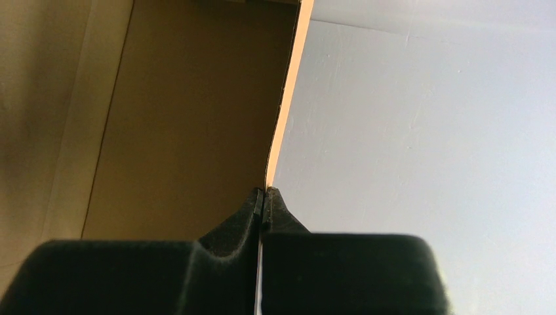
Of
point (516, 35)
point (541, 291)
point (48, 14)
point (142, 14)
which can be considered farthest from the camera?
point (541, 291)

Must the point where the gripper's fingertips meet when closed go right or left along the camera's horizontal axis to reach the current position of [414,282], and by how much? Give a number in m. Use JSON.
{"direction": "right", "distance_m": 0.022}

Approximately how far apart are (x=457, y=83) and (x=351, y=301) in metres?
0.614

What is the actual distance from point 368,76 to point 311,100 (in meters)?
0.120

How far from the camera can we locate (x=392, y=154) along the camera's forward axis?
57.8 cm

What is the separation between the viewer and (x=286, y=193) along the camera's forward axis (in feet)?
2.136

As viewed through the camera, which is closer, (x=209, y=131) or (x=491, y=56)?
(x=209, y=131)

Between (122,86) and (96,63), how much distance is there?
19 millimetres

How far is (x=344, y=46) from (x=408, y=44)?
11.7 centimetres

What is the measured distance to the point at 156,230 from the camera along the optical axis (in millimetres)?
181

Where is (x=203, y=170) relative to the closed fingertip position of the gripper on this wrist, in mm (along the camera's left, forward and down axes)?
(38, 25, -11)

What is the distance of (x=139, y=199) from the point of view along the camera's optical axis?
0.184 metres

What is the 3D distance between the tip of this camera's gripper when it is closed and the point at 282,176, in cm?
49.6

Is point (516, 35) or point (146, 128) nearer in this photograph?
point (146, 128)

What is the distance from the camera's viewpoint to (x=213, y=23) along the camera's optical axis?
172 mm

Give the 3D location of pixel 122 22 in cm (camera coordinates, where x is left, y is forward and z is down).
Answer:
(10.2, 18.3, -9.0)

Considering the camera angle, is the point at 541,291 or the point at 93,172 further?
the point at 541,291

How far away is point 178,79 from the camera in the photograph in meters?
0.177

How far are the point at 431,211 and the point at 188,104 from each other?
1.859 feet

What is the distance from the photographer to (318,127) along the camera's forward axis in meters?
0.603

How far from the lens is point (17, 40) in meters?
0.142

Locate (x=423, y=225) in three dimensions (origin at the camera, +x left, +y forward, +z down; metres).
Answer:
(-0.302, 0.590, 0.136)

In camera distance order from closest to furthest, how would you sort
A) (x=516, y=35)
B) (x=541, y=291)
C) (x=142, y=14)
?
(x=142, y=14) → (x=516, y=35) → (x=541, y=291)

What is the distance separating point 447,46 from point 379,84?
0.133 meters

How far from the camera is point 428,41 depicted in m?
0.522

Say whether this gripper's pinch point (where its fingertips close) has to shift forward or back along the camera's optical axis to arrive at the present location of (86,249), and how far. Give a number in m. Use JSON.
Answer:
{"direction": "back", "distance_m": 0.117}

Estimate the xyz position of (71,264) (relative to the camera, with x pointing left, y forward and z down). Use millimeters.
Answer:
(23, 31, 11)
